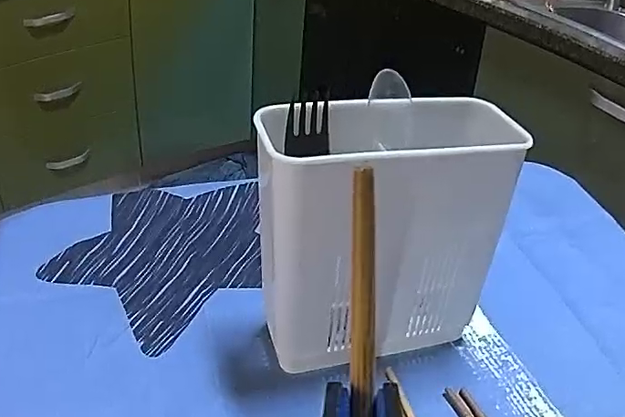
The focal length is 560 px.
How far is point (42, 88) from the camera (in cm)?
131.5
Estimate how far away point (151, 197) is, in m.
0.489
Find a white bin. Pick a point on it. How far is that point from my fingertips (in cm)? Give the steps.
Where the fingertips would meet: pixel (357, 410), depth ≈ 13.1 cm
White bin: pixel (447, 173), depth ≈ 27.9 cm
Ahead = object depth - fingertip depth = 27.9 - 13.1 = 14.8 cm
Right of the fingertips ≈ 4.5 cm
Down from the fingertips ≈ -8.0 cm
Straight-line distance = √(ahead² + right² + down²) = √(14.8² + 4.5² + (-8.0)²) = 17.4 cm
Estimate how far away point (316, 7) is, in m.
1.353
